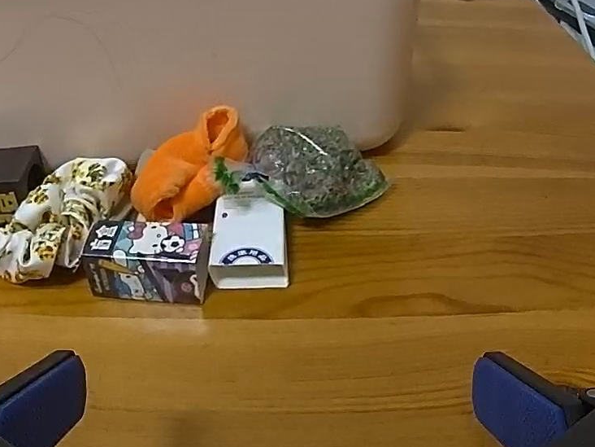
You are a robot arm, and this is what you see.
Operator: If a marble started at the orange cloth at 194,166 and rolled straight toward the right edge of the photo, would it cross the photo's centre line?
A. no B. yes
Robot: B
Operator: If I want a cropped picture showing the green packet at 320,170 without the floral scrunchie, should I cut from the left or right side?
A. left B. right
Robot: A
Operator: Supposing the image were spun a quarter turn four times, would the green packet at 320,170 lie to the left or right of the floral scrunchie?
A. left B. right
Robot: B
